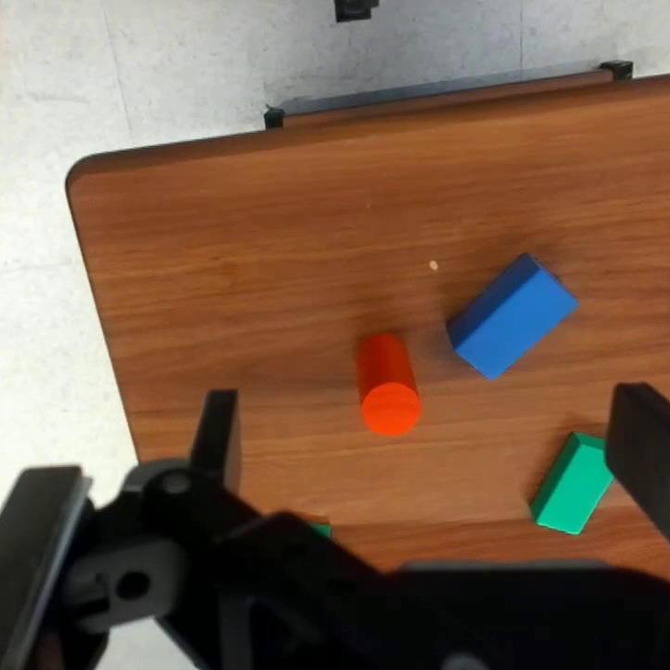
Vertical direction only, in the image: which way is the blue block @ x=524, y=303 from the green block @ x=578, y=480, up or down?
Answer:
up
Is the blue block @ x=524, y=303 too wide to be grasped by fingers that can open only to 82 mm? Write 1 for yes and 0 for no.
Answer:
0
